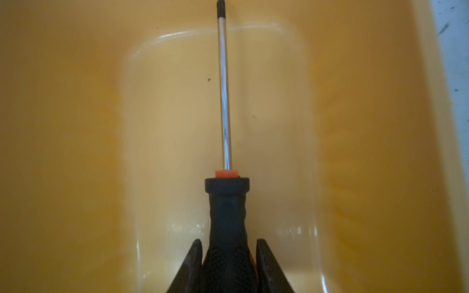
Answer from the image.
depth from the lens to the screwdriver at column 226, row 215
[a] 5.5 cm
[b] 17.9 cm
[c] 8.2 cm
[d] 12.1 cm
c

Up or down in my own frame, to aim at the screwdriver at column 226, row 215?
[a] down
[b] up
b

